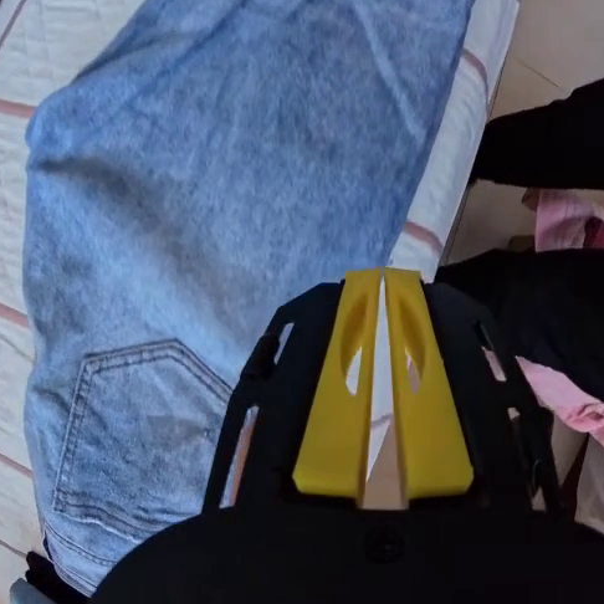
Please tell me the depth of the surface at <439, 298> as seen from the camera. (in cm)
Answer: ~10.2 centimetres
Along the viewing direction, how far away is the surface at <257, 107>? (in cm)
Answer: ~23.0 centimetres
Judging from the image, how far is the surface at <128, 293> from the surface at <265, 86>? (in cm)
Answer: ~18.3 centimetres
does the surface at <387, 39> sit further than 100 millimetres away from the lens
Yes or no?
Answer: yes
